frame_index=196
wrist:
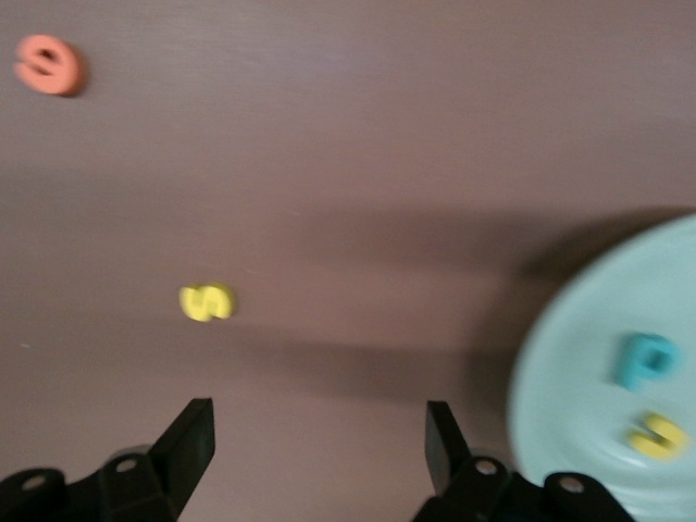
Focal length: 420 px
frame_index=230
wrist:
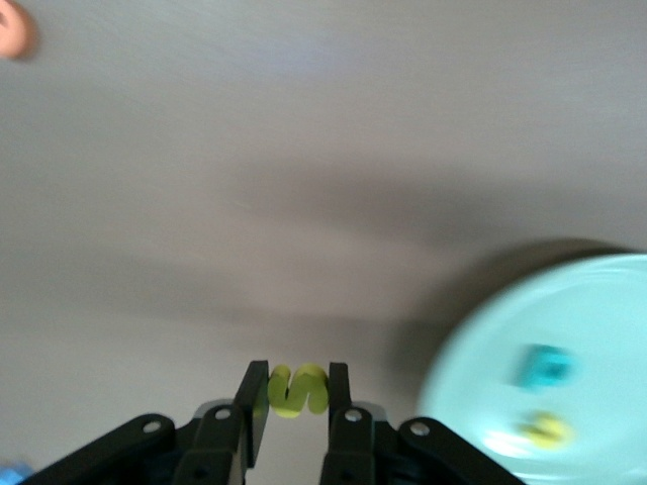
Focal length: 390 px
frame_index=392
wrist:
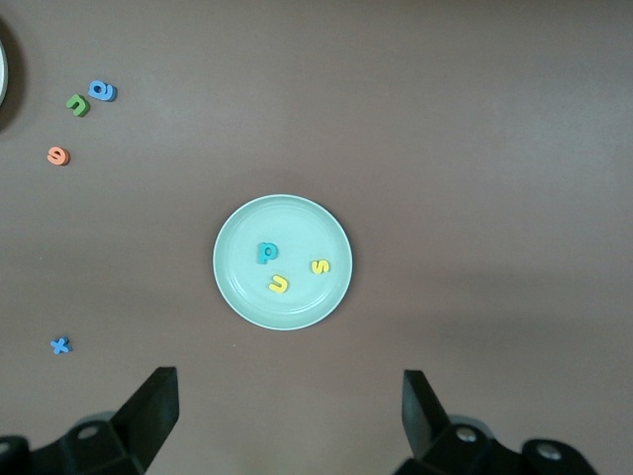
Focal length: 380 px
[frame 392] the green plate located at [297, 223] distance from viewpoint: 554 millimeters.
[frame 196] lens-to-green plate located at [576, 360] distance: 226 millimeters.
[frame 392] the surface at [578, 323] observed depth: 567 millimeters.
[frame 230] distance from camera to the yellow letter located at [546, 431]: 250 millimeters.
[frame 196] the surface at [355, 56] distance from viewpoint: 198 millimeters.
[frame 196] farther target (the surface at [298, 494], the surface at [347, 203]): The surface at [298, 494].
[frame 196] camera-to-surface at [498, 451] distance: 253 millimeters.
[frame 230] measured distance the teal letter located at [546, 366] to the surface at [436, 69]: 180 millimeters.
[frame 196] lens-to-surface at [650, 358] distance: 222 millimeters.
